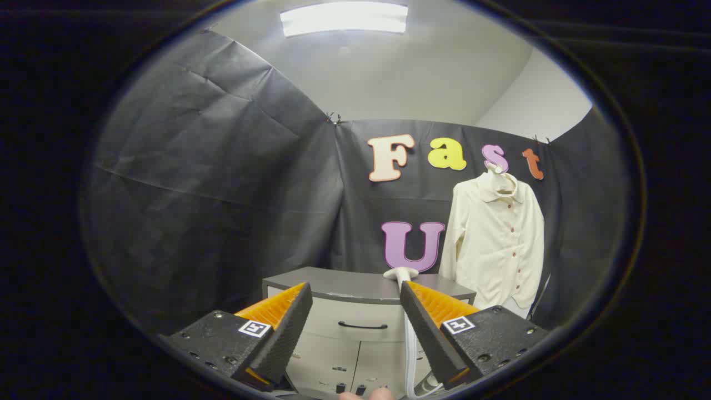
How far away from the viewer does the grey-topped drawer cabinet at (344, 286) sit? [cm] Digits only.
42.0
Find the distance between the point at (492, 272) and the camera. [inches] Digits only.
16.7
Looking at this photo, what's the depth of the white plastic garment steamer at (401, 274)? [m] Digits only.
0.443
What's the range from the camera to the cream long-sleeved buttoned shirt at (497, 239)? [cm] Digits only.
46.1
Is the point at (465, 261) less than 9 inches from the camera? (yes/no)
No.
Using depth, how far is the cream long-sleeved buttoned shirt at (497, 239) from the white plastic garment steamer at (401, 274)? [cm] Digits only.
34.9
